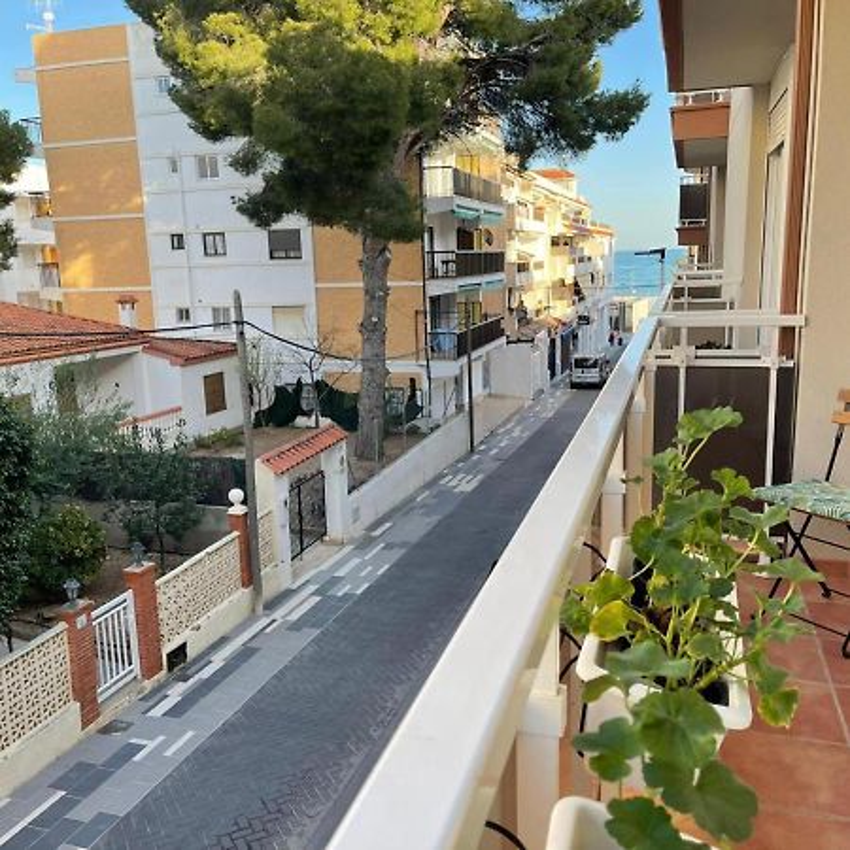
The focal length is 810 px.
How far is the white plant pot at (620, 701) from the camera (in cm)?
119.0
